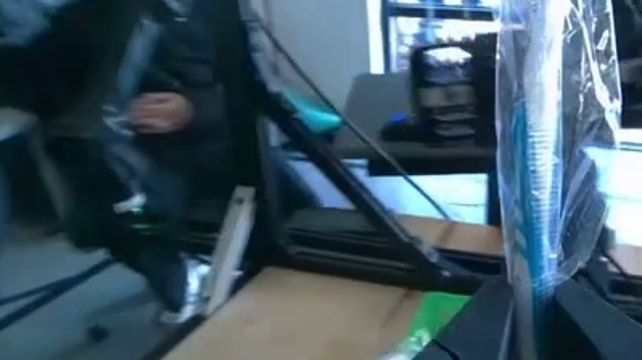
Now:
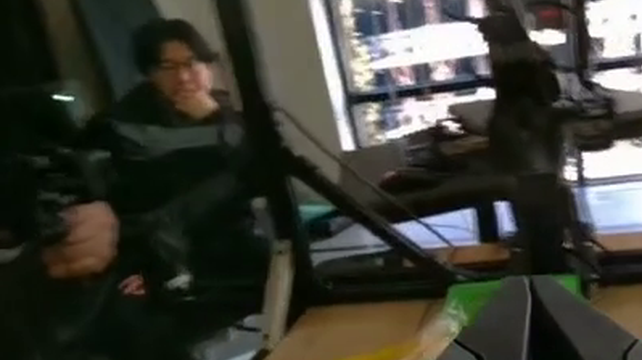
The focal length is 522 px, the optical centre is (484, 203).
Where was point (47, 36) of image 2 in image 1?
out of view
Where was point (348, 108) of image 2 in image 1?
[383, 19]
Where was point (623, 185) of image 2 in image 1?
out of view
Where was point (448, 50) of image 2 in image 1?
out of view
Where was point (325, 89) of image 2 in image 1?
out of view
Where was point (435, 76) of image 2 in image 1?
out of view
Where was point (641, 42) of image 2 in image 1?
out of view
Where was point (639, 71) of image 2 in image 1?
out of view
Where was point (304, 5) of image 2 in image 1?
out of view
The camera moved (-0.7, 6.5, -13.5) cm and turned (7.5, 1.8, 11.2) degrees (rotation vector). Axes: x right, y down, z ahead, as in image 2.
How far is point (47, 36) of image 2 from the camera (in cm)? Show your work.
In image 1: out of view, so can't triangulate
Estimated depth: about 227.9 cm
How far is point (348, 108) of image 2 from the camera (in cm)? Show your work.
In image 1: (383, 19)
Lens distortion: small
Corrected for the turn = (383, 19) rotated by (-7.5, -1.8, -11.2) degrees = (343, 115)
Disparity in y = 115 - 108 = 7 px, too small to triangulate
Estimated depth: about 359.1 cm
